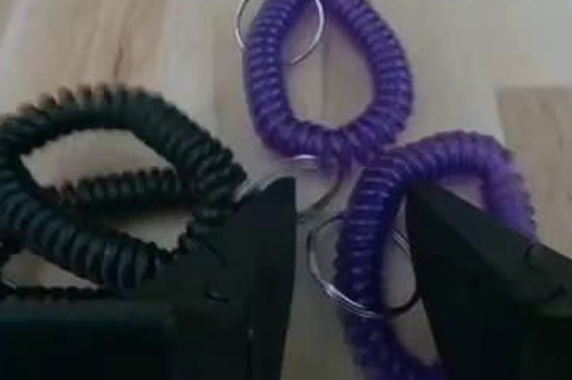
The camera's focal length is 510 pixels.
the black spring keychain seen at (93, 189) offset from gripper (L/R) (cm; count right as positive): -5.6
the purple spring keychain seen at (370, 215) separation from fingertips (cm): 0.6
